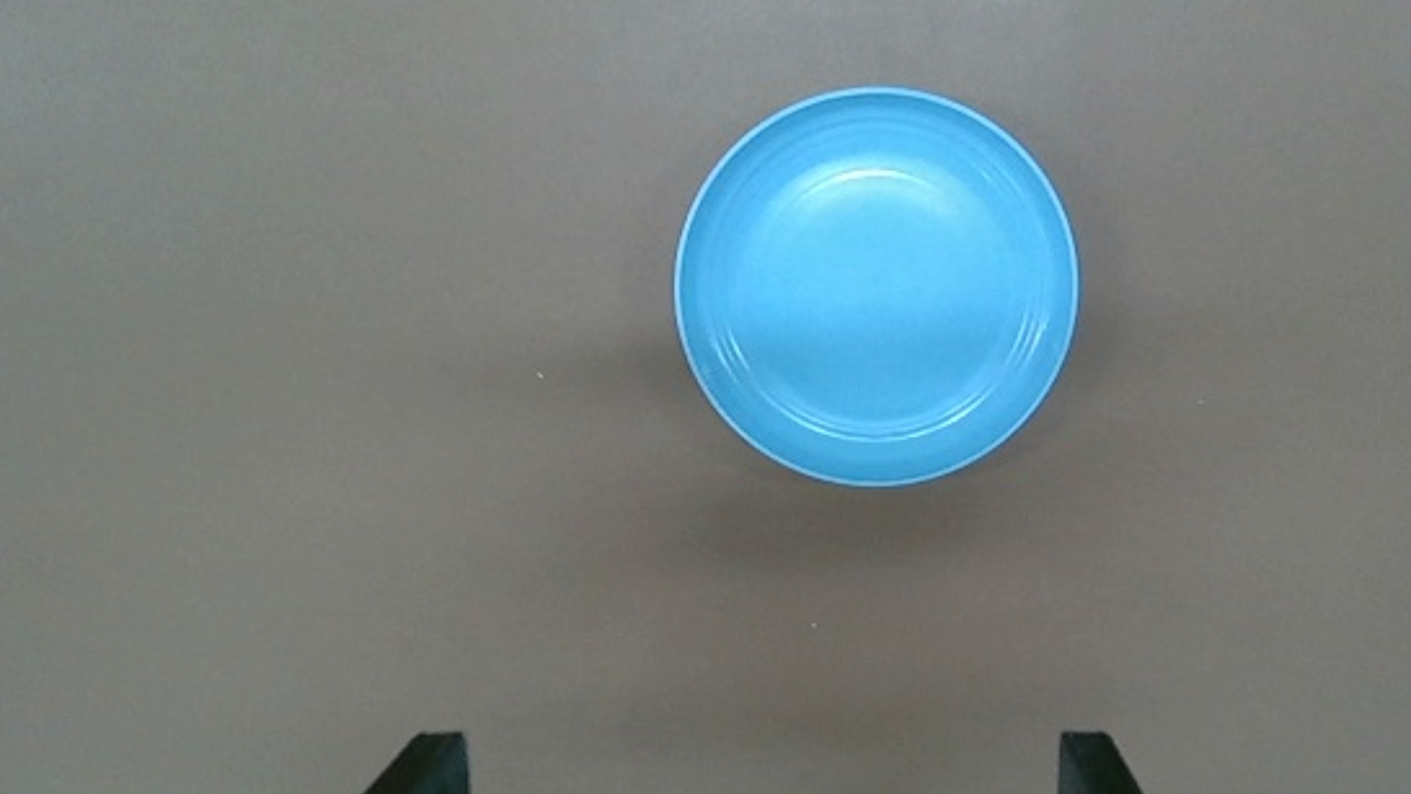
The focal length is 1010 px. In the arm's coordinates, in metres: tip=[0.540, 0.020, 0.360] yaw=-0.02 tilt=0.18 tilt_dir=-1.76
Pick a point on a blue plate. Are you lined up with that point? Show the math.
Blue plate: pixel (877, 288)
Where the gripper would land: (830, 315)
Error right in the picture ≈ 0.024 m
Error up in the picture ≈ 0.013 m
Picture right, in the arm's axes = (cos(yaw), sin(yaw)) = (cos(-0.02), sin(-0.02)) = (1.000, -0.020)
Picture up, in the arm's axes = (-sin(yaw), cos(yaw)) = (0.020, 1.000)
Move = error right · picture right + error up · picture up = 0.024 · (1.000, -0.020) + 0.013 · (0.020, 1.000) = (0.024, 0.013) m
Target = tip + move = (0.540, 0.020) + (0.024, 0.013) = (0.564, 0.033) m
Length of the move = √(0.024² + 0.013²) = 0.027 m
Lined up (within 0.02 m)? 0.027 ≥ 0.02, so no
